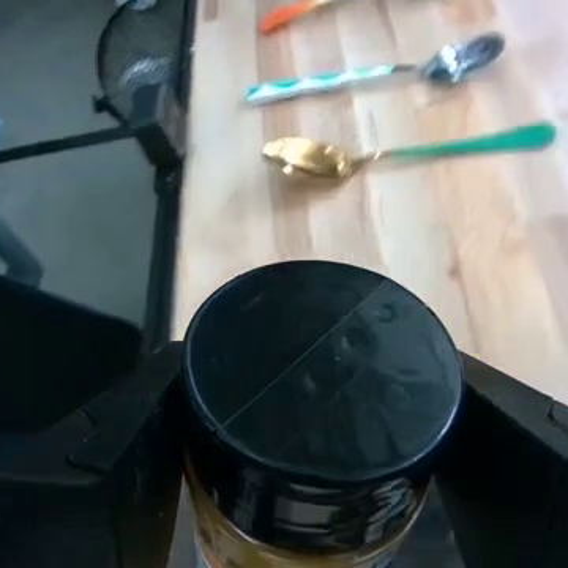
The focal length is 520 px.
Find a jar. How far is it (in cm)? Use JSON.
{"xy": [321, 401], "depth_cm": 7.7}
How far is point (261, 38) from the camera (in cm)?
48.8
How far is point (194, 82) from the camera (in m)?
0.476
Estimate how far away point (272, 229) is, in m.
0.367
